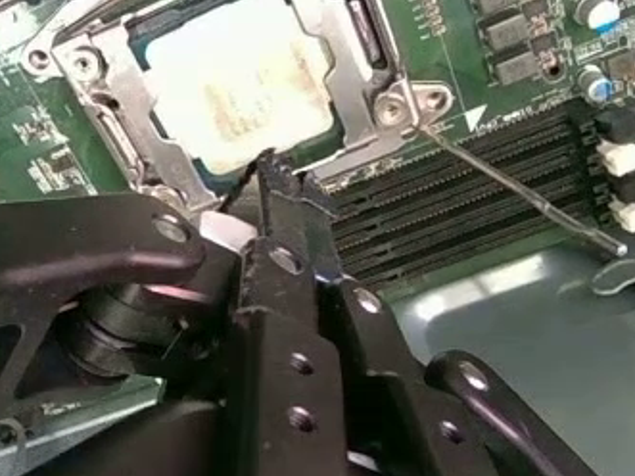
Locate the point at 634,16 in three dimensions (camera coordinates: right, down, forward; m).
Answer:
(0.082, -0.058, 0.210)

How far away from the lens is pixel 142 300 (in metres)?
0.104

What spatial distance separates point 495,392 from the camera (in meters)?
0.118

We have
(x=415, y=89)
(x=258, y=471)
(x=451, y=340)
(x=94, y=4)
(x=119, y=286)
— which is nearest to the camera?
(x=258, y=471)

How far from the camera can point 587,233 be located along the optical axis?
23.8 cm

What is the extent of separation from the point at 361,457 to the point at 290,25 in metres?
0.129

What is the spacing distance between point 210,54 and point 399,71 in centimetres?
5.1

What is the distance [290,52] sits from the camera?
198mm

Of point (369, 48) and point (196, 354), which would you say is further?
point (369, 48)

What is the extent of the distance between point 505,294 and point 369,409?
0.154 m

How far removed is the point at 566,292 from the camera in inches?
9.39

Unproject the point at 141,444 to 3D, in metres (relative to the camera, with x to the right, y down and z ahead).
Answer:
(-0.018, 0.021, 0.075)

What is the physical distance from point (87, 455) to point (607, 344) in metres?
0.178

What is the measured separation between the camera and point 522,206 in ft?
0.778

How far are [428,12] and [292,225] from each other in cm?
9.3

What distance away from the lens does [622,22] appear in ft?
0.691

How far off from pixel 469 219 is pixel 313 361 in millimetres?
152

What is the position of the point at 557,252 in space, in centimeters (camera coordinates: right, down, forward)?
(7.4, 0.5, 24.9)

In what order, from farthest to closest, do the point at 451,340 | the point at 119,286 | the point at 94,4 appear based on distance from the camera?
the point at 451,340, the point at 94,4, the point at 119,286

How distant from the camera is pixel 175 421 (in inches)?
3.21

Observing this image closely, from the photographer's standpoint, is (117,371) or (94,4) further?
(94,4)

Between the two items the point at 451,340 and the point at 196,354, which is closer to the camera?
the point at 196,354

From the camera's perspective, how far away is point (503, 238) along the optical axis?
0.243 meters
